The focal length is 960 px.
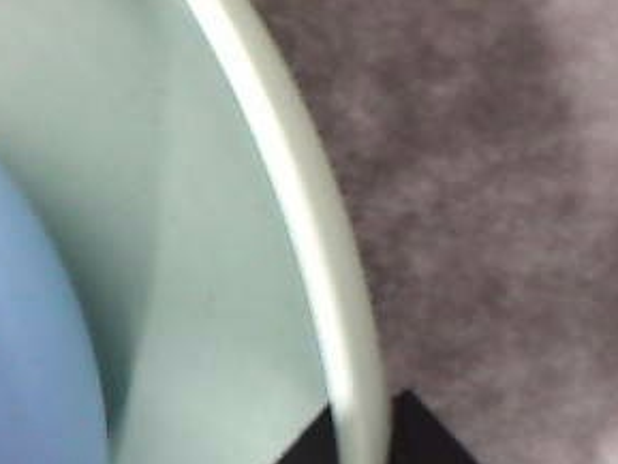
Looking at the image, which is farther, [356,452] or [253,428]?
[253,428]

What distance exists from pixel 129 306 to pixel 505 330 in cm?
5.9

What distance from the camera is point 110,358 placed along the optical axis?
0.511ft

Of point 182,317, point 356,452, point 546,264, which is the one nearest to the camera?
point 356,452

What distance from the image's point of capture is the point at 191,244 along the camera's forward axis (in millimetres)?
141

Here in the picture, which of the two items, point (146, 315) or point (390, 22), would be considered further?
point (146, 315)

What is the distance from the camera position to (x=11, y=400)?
11.7cm

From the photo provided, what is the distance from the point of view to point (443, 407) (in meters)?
0.14

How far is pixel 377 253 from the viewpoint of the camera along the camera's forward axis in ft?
0.45

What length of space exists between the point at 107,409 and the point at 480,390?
0.06m

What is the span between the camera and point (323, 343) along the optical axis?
10.0 centimetres

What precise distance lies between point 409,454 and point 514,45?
5.2 cm

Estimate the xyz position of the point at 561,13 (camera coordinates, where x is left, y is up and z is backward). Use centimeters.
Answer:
(-3.1, 2.7, -11.6)

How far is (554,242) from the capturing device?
0.12 meters

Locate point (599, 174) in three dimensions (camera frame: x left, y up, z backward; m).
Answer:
(-0.036, 0.007, -0.117)

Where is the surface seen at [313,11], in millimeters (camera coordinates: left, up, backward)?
(-1, 31, -133)

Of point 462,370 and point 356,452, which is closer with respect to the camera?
point 356,452

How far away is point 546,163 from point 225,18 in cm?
4.6

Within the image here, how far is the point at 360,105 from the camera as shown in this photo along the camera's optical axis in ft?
0.43

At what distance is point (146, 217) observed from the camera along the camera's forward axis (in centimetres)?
14.6

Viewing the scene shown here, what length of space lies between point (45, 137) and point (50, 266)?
1.13 inches

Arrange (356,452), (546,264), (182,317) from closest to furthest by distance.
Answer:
(356,452) → (546,264) → (182,317)
